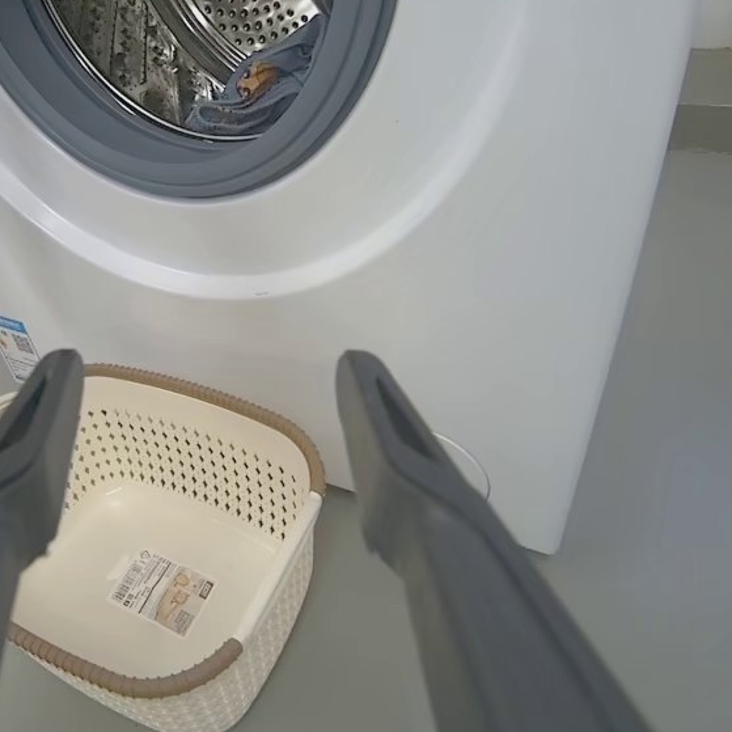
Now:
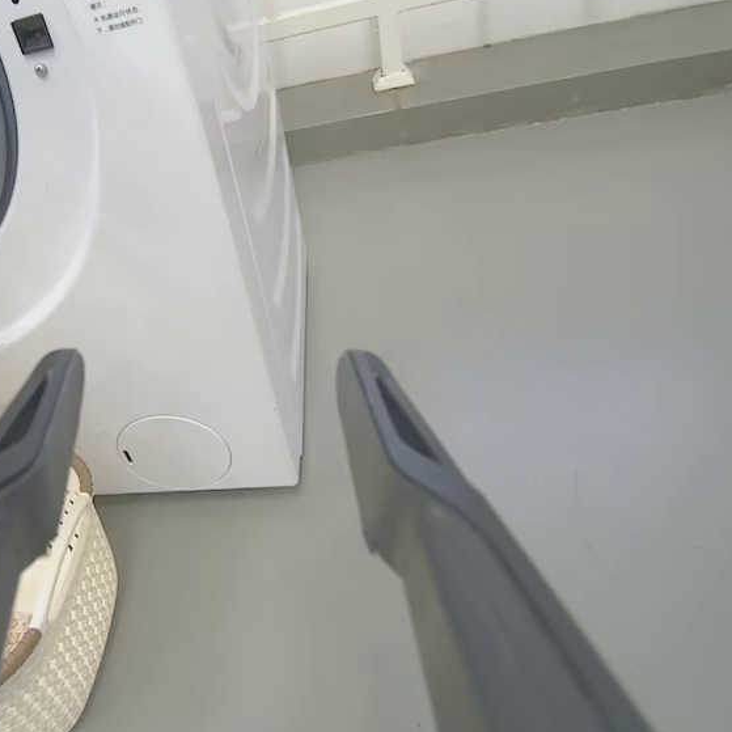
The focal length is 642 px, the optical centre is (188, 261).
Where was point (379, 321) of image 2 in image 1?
[688, 372]
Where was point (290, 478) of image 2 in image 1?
[549, 545]
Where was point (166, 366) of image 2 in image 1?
[460, 372]
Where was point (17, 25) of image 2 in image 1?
out of view
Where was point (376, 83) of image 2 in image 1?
out of view
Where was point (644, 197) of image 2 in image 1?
out of view
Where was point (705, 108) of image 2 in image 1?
out of view
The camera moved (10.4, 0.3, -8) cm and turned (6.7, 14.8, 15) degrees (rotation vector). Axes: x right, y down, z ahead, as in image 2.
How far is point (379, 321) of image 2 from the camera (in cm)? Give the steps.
Same point in image 1: (688, 372)
Lens distortion: too large to triangulate
Depth by eye ≈ 79.0 cm
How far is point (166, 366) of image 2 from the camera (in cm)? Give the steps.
Same point in image 1: (460, 372)
Lens distortion: small
Without the rotation = (460, 372) rotated by (-6.7, -14.8, -15) degrees = (312, 389)
Parallax in x = 312 − 166 = 146 px
Pixels from centre = 312 − 188 = 124 px
Depth = (focal length × move right − pixels from centre × move ahead) ÷ parallax = (642 × 10.4 − 124 × (-8)) ÷ 146 = (6676.8 − (-992)) ÷ 146 = 7668.8 ÷ 146 = 52.5 cm
